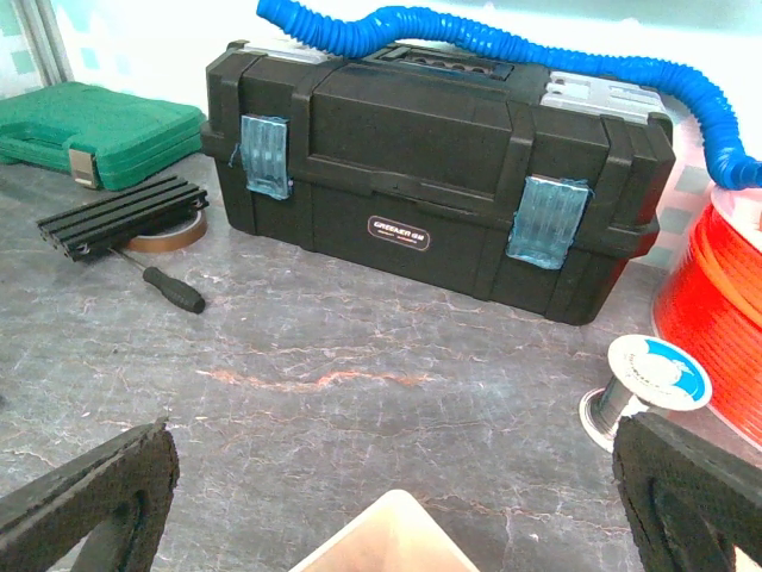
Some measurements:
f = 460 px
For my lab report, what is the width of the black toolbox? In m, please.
0.223

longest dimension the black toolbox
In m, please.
0.387

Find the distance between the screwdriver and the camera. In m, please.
0.402

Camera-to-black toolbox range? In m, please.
0.382

